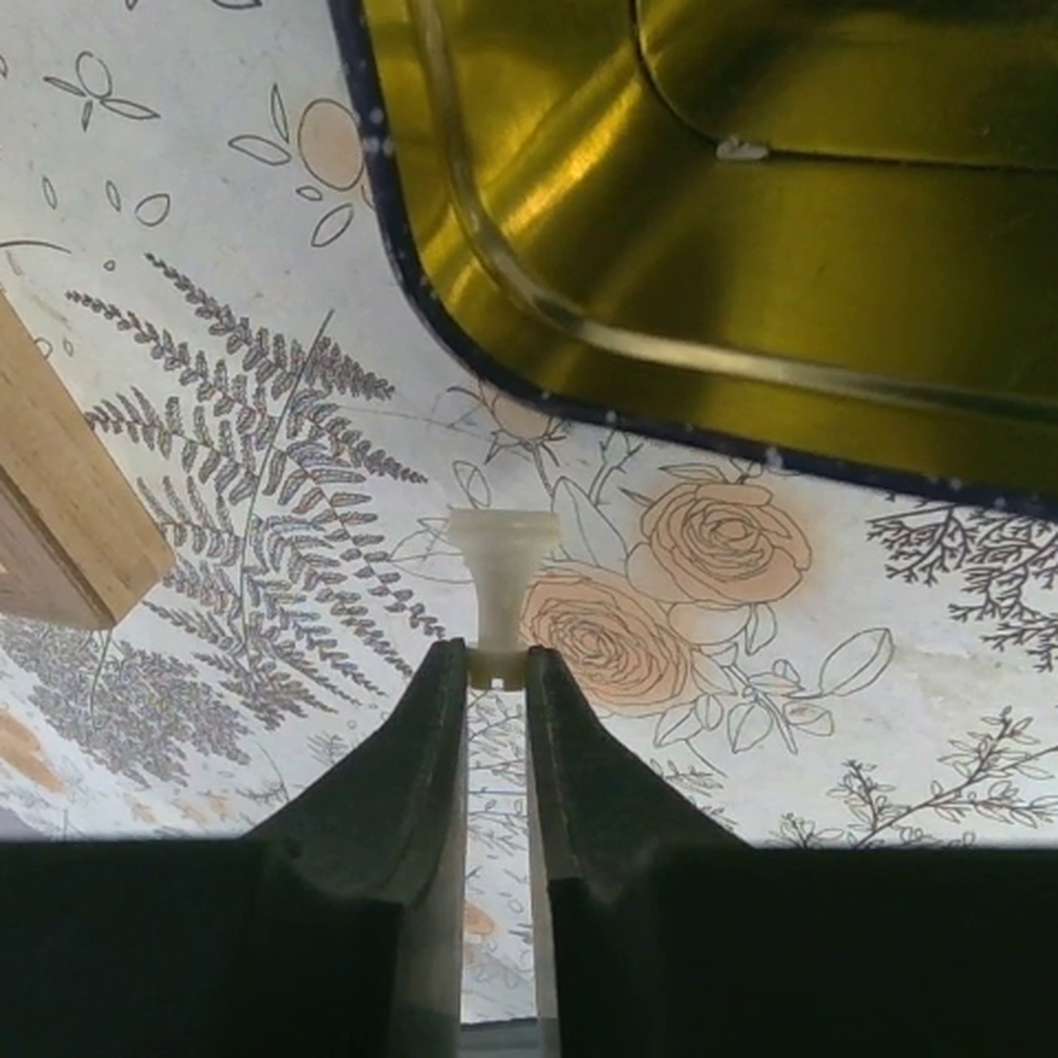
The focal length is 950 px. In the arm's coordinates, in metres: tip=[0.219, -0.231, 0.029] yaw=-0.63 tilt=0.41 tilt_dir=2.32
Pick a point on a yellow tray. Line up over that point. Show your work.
Yellow tray: at (964, 247)
Where the gripper would land: (565, 547)
Gap right in the picture ≈ 0.043 m
Gap up in the picture ≈ 0.080 m
Picture right, in the arm's axes = (cos(yaw), sin(yaw)) = (cos(-0.63), sin(-0.63)) = (0.808, -0.589)
Picture up, in the arm's axes = (-sin(yaw), cos(yaw)) = (0.589, 0.808)
Move = gap right * picture right + gap up * picture up = 0.043 * (0.808, -0.589) + 0.080 * (0.589, 0.808) = (0.082, 0.039) m
New position = tip + move = (0.219, -0.231) + (0.082, 0.039) = (0.301, -0.192) m
Distance to move = sqrt(0.082^2 + 0.039^2) = 0.091 m
Lined up already (within 0.02 m)? 0.091 >= 0.02, so no
